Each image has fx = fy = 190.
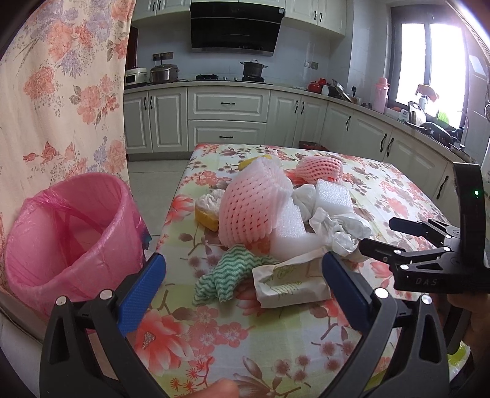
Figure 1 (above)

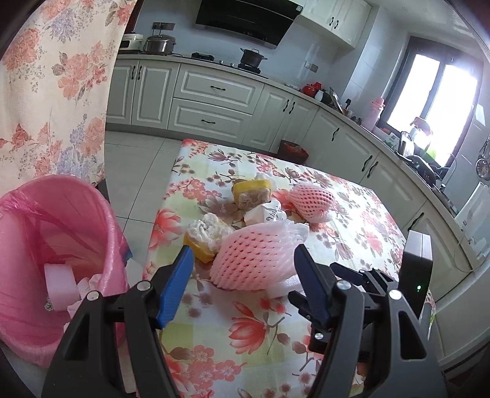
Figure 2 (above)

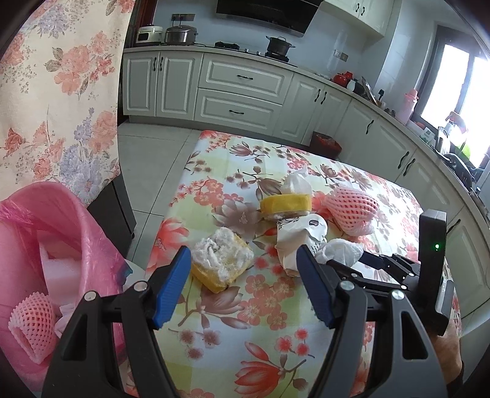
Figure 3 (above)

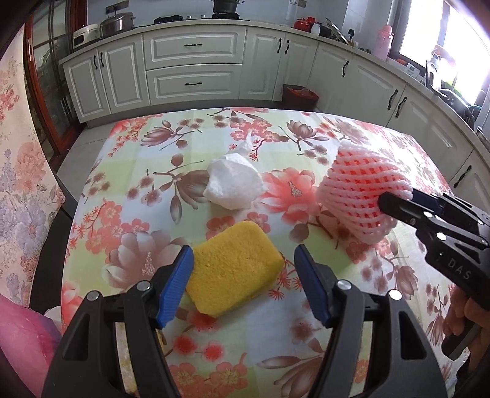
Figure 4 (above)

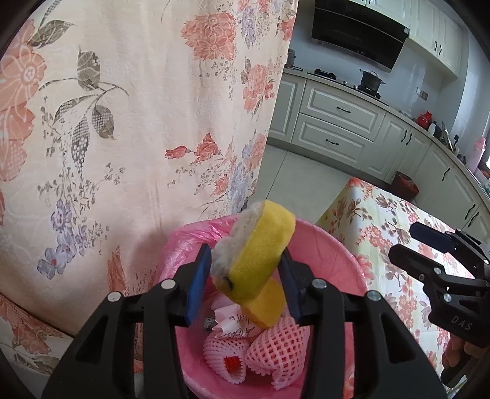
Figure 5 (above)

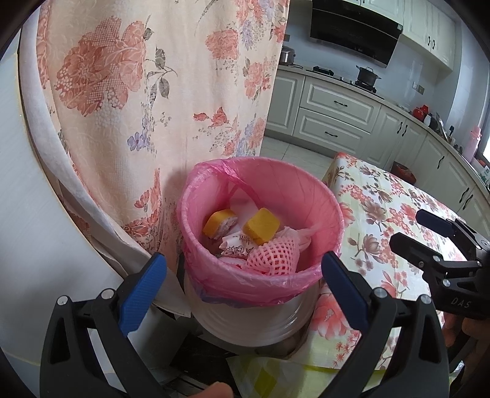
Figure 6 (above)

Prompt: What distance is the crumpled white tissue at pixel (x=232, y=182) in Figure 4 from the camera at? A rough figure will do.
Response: 15 centimetres.

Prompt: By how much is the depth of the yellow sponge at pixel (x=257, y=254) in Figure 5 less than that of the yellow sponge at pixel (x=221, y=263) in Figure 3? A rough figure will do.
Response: 9 centimetres.

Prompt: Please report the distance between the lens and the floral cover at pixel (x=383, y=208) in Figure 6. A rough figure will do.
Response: 39 centimetres.

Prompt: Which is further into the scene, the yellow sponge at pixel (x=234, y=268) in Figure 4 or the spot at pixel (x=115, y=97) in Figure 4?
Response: The spot at pixel (x=115, y=97) in Figure 4.

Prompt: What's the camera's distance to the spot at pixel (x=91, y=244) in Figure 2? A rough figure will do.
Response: 25 centimetres.

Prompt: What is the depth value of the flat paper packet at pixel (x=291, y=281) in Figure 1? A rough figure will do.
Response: 19 centimetres.

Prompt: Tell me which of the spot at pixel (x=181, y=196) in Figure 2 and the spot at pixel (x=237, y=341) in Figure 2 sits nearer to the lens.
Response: The spot at pixel (x=237, y=341) in Figure 2.

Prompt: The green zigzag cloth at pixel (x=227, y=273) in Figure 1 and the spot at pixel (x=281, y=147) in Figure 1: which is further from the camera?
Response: The spot at pixel (x=281, y=147) in Figure 1.

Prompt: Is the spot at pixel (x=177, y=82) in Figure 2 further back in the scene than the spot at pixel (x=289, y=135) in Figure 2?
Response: No.

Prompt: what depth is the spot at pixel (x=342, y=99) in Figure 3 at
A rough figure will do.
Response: 133 centimetres.

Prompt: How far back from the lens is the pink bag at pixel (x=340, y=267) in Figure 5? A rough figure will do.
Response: 22 centimetres.

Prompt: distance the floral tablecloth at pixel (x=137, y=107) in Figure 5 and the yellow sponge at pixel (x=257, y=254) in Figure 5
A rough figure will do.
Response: 15 centimetres.

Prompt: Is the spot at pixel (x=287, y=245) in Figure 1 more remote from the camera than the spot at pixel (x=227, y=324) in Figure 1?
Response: Yes.

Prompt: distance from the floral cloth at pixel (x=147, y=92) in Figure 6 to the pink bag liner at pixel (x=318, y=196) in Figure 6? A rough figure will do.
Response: 30 centimetres.

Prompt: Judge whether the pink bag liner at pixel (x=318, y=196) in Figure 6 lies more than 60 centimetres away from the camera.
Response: No.

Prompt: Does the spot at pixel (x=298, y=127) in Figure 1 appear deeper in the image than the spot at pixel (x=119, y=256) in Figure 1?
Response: Yes.

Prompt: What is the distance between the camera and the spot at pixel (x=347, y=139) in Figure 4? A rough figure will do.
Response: 29 centimetres.

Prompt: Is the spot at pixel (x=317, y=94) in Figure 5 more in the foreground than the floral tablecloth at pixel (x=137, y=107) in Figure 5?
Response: No.

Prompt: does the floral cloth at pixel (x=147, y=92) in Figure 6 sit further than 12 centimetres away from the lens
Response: Yes.

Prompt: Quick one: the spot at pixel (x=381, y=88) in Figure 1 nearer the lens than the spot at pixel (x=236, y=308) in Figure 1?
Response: No.

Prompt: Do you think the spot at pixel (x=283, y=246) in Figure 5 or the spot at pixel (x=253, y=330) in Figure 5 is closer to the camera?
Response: The spot at pixel (x=283, y=246) in Figure 5.

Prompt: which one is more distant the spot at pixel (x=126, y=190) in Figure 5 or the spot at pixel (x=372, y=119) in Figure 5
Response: The spot at pixel (x=372, y=119) in Figure 5.

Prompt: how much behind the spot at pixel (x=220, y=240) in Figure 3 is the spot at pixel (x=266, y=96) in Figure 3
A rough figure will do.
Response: 119 centimetres.

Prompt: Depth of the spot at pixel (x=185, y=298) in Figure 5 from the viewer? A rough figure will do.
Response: 7 centimetres.

